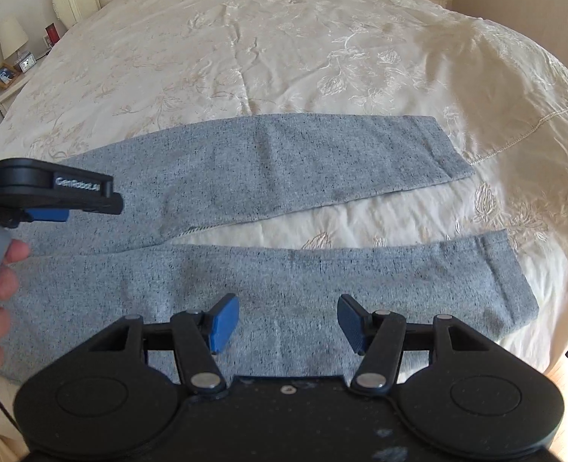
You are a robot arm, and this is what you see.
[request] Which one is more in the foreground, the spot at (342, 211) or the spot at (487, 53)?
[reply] The spot at (342, 211)
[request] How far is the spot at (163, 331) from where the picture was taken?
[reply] 8.3cm
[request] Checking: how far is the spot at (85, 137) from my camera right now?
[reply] 40.4cm
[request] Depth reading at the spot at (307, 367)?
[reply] 20.5cm
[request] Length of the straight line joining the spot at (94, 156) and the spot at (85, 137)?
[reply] 9.3cm
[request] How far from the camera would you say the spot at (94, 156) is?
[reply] 36.2cm
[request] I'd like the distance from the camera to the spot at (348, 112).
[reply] 39.6cm
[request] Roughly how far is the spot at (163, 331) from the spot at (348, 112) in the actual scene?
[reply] 40.4cm
